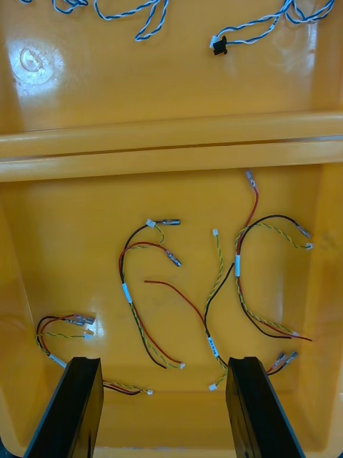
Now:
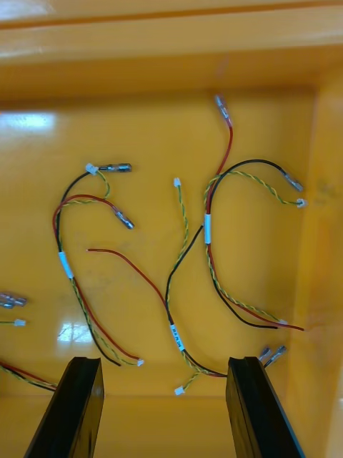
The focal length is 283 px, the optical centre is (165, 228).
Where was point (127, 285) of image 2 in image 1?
[174, 307]
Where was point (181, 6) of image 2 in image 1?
[232, 140]
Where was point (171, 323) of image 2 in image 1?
[208, 336]
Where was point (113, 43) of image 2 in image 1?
[185, 162]
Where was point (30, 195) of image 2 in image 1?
[101, 241]
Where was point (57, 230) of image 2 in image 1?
[121, 267]
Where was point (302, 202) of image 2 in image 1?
[310, 245]
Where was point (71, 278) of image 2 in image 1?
[130, 303]
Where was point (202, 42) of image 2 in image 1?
[246, 162]
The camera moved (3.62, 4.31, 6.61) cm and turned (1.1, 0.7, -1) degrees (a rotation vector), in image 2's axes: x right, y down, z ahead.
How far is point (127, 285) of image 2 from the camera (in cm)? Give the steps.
In image 1: (174, 307)
Lens distortion: small
With the camera's turn undone = (174, 307) rotated by (-1.1, -0.7, 1) degrees = (169, 313)
Parallax in x = 169 − 127 = 42 px
Pixels from centre = 169 − 165 = 4 px
Depth = (focal length × move right − pixels from centre × move ahead) ÷ parallax = (283 × 3.62 − 4 × 6.61) ÷ 42 = (1024.46 − 26.44) ÷ 42 = 998.02 ÷ 42 = 23.8 cm
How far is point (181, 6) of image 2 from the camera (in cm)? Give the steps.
In image 1: (232, 140)
Lens distortion: too large to triangulate
Estimated depth ≈ 12.2 cm
